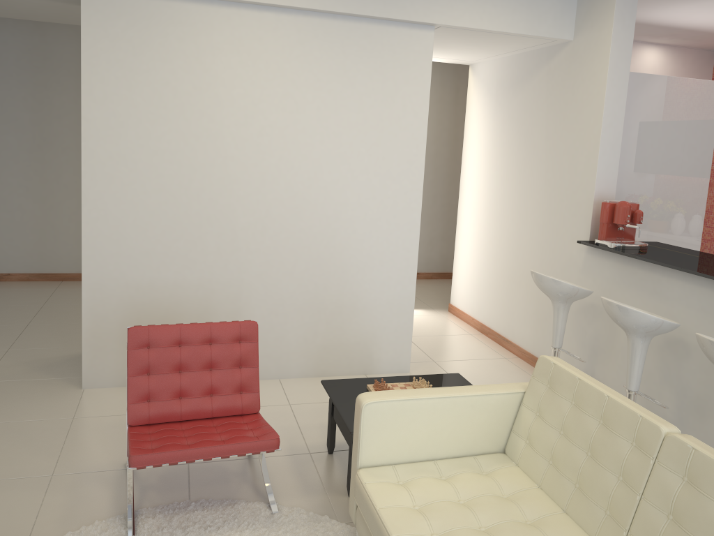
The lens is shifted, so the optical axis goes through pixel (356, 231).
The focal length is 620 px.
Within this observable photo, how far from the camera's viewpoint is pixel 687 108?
500 cm

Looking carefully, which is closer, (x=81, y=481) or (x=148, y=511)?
(x=148, y=511)

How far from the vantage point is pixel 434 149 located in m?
8.54

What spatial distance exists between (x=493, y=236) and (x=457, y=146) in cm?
277

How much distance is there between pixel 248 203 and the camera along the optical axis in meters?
4.52

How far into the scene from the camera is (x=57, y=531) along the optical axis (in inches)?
111

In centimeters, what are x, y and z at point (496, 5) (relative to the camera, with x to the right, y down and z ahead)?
(107, -173, 473)

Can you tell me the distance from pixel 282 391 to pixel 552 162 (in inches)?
114

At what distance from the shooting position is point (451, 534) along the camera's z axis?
2.27 meters

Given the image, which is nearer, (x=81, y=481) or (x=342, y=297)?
(x=81, y=481)

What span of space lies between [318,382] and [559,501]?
8.41ft

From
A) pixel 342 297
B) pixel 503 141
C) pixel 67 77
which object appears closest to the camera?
pixel 342 297

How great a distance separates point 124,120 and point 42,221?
3820 mm

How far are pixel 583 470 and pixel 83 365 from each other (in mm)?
3438

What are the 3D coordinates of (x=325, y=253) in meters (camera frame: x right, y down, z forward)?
(-0.24, 0.17, 4.74)

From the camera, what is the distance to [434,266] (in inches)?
347

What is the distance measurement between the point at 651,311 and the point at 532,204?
1641 mm

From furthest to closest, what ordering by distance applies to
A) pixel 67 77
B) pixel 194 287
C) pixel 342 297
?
pixel 67 77, pixel 342 297, pixel 194 287

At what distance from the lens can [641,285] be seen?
4188 millimetres

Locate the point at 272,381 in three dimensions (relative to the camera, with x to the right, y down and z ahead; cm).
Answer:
(-65, 115, 474)

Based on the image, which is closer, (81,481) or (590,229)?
(81,481)

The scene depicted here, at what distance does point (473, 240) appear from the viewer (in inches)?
258

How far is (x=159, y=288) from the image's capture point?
4.44m
